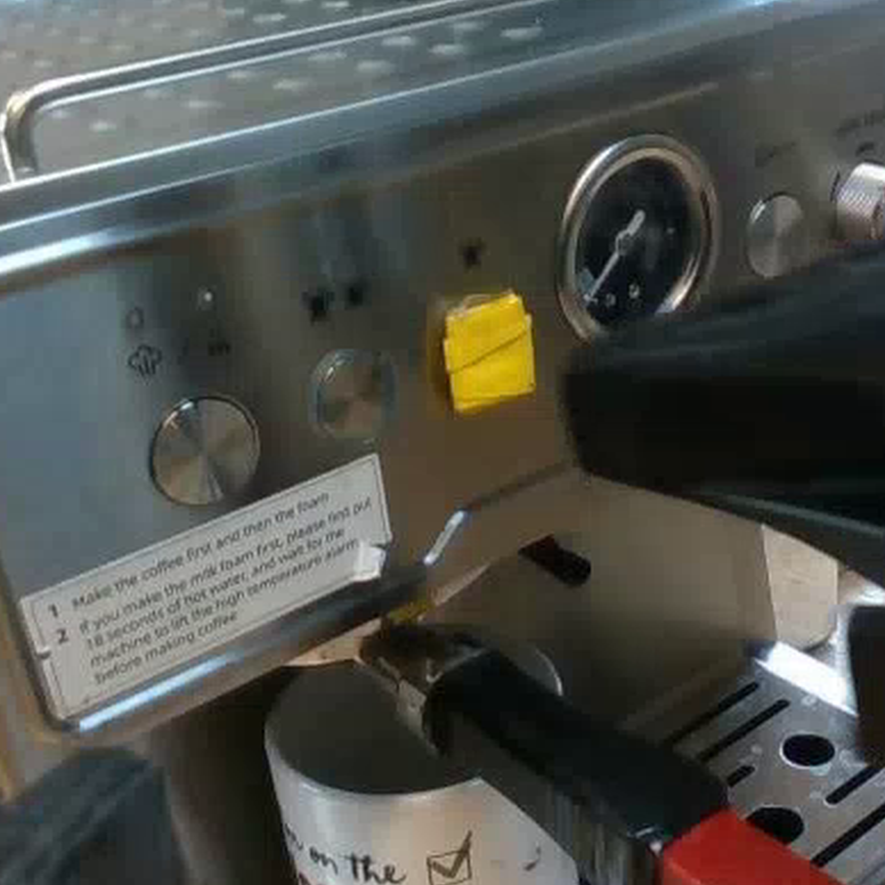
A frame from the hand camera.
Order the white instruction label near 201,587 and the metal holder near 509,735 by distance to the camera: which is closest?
the white instruction label
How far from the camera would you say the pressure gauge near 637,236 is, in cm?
29.1 centimetres
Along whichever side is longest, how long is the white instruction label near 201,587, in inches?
2.7 inches
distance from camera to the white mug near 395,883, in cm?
35.7 centimetres
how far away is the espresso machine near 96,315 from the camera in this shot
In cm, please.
21.6 centimetres
